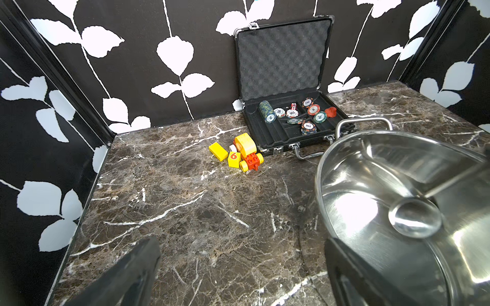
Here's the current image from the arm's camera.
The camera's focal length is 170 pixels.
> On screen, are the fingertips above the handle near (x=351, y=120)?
no
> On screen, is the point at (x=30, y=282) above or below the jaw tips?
below
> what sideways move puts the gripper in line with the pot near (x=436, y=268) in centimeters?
33.0 centimetres to the right
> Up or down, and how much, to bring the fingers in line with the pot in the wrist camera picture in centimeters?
21.2 centimetres down
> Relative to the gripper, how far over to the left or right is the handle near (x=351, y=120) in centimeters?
19.5 centimetres to the right
